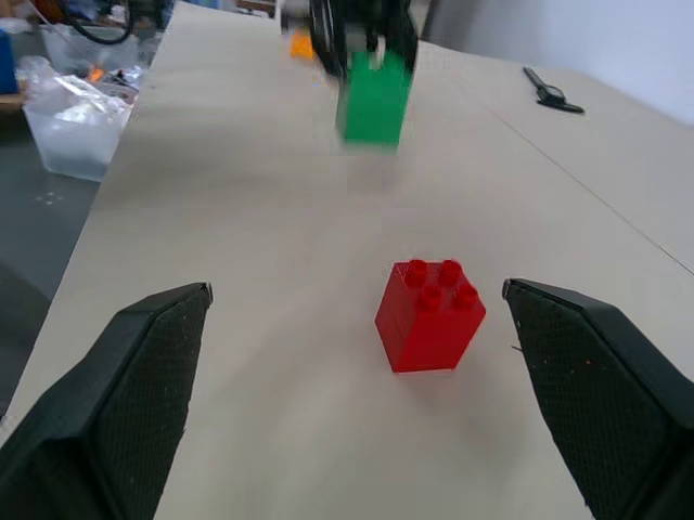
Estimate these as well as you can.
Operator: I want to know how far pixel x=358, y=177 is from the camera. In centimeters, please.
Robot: 31.8 cm
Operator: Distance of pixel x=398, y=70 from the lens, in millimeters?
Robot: 229 mm
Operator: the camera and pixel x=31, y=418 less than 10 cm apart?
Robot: yep
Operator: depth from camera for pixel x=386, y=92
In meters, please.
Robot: 0.228 m
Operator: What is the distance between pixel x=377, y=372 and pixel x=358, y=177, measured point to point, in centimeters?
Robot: 17.2 cm
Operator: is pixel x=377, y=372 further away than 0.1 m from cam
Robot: yep
